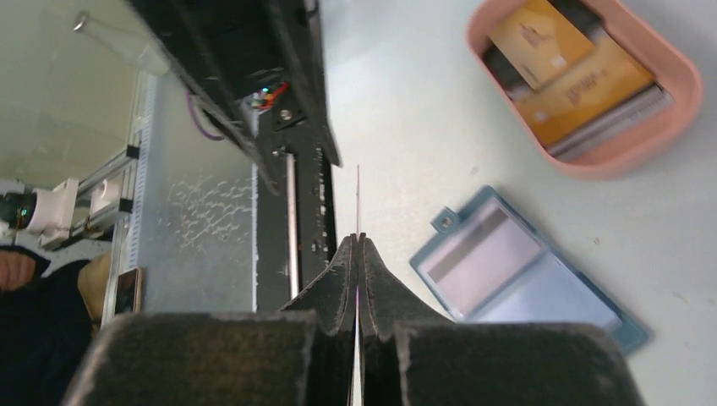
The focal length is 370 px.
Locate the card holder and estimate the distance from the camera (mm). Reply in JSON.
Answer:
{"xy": [523, 271], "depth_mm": 287}

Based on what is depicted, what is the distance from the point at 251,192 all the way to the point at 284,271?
0.457 feet

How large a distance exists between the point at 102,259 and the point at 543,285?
1.025 metres

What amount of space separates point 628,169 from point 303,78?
0.243 metres

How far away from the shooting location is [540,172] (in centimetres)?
30.9

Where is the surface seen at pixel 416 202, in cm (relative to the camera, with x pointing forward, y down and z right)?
(37.2, -0.1, 5.6)

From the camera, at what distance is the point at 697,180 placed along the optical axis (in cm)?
24.8

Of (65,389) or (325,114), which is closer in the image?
(325,114)

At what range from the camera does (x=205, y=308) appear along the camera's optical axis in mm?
527

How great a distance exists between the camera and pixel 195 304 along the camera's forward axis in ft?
1.785

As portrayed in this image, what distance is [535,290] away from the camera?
0.279 meters

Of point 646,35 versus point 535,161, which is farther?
point 535,161

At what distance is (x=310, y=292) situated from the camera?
0.293 ft

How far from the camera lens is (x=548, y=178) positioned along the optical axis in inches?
11.96

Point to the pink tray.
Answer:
(609, 162)

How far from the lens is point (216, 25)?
0.193 m

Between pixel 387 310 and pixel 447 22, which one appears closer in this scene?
pixel 387 310

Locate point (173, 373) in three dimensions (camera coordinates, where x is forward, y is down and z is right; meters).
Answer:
(0.030, 0.014, -0.016)

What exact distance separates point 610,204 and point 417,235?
164 mm
